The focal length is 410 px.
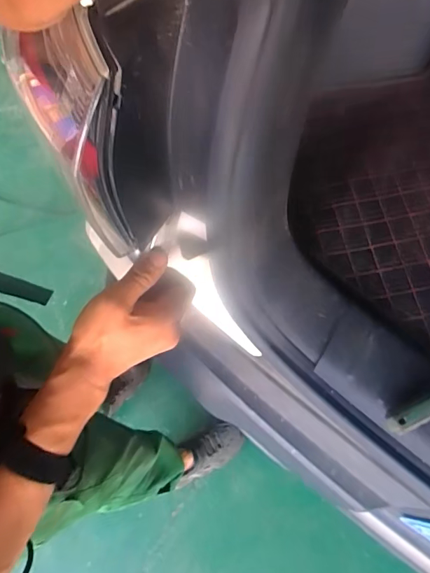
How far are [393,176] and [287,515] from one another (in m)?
0.984

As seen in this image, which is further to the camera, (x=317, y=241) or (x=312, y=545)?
(x=312, y=545)

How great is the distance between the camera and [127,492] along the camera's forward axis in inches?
34.29

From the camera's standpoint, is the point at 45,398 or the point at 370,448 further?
the point at 370,448

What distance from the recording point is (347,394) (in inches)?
19.49

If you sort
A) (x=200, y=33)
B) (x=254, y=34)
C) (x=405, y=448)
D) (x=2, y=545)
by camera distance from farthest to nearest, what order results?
(x=405, y=448) → (x=2, y=545) → (x=200, y=33) → (x=254, y=34)

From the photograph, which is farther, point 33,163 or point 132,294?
point 33,163

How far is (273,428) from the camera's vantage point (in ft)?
1.845

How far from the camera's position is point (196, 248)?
1.352ft

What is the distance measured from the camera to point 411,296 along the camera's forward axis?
0.541m

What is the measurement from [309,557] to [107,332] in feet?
3.568

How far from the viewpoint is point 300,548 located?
45.56 inches

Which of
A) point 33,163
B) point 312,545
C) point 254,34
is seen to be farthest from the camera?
point 33,163

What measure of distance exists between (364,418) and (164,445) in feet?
2.166

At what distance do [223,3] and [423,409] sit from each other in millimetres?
438

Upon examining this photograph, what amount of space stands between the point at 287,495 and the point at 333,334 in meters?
0.855

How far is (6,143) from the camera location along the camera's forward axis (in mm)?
1646

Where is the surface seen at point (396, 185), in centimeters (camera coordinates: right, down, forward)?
(27.0, -15.3, 57.0)

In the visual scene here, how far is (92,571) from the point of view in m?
1.214

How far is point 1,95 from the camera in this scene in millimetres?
1566

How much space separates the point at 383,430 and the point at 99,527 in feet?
3.429

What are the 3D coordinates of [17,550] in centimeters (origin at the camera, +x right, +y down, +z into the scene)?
(-13.8, 18.2, 32.9)

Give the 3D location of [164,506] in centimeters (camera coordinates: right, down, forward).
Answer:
(-12.9, 58.8, 123.2)
